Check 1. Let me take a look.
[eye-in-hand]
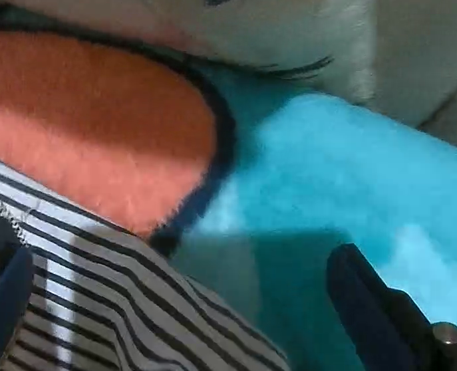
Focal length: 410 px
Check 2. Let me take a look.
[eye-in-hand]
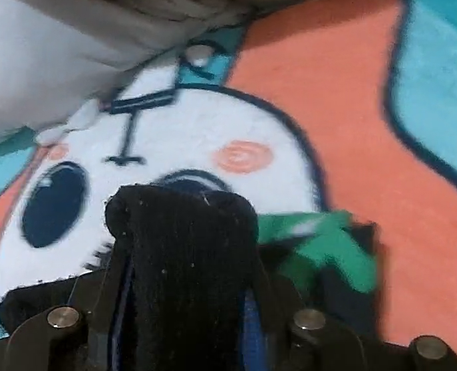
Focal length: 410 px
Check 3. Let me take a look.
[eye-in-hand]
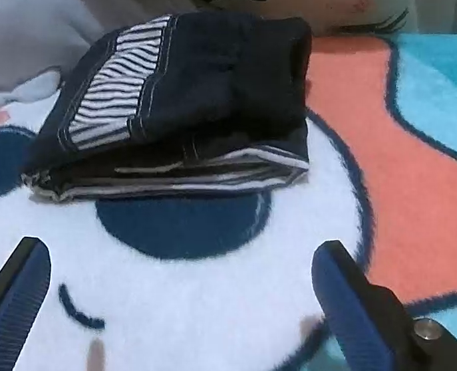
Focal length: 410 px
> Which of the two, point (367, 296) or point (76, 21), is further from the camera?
I'd go with point (76, 21).
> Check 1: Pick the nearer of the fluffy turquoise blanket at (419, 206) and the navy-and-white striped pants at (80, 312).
The navy-and-white striped pants is nearer the lens.
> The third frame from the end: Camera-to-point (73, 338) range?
11.7 centimeters, roughly.
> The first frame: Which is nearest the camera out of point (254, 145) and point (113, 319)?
Point (113, 319).
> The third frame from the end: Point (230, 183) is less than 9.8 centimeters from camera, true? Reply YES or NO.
NO
